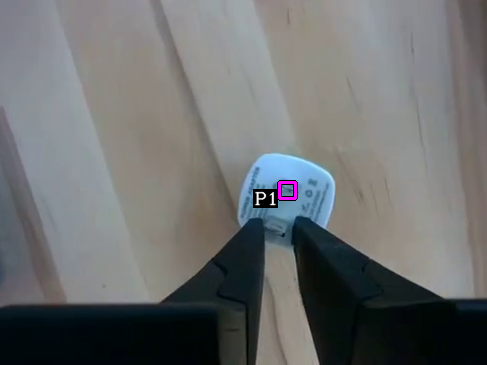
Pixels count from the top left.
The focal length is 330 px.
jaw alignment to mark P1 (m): 0.001 to the right, 0.014 up
